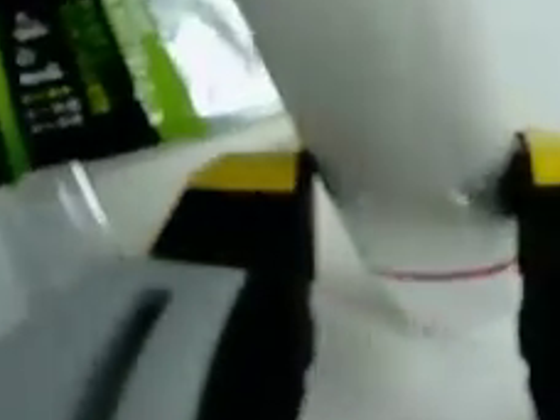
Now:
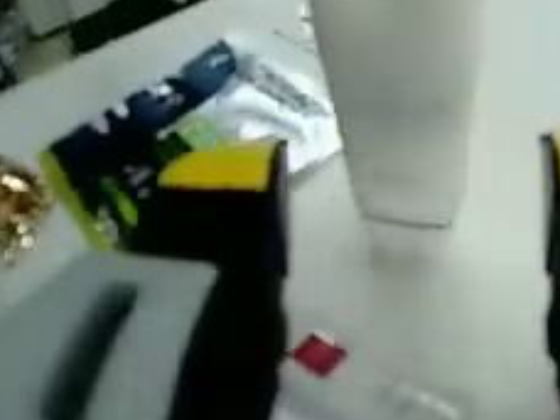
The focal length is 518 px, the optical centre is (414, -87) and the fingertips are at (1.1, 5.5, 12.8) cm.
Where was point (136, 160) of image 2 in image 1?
[34, 10]
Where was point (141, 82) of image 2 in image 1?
out of view
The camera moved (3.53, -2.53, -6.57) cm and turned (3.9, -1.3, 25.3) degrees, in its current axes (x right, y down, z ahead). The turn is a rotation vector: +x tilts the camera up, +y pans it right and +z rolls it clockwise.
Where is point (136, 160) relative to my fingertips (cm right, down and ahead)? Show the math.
Match in image 1: (34, 10)
Lens distortion: too large to triangulate
Depth ≈ 22.2 cm
Right of the camera ≈ -14.7 cm
Down from the camera ≈ 13.1 cm
Offset = (right, down, depth) - fingertips = (-14.7, 13.1, 22.2) - (1.1, 5.5, 12.8) = (-15.8, 7.6, 9.4) cm
Would closing now pinch that exact spot? no
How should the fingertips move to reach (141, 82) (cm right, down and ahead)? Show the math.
Match in image 1: out of view, so can't triangulate
Depth ≈ 28.4 cm
Right of the camera ≈ -17.4 cm
Down from the camera ≈ 10.8 cm
Offset = (right, down, depth) - fingertips = (-17.4, 10.8, 28.4) - (1.1, 5.5, 12.8) = (-18.5, 5.3, 15.6) cm
Would closing now pinch that exact spot? no
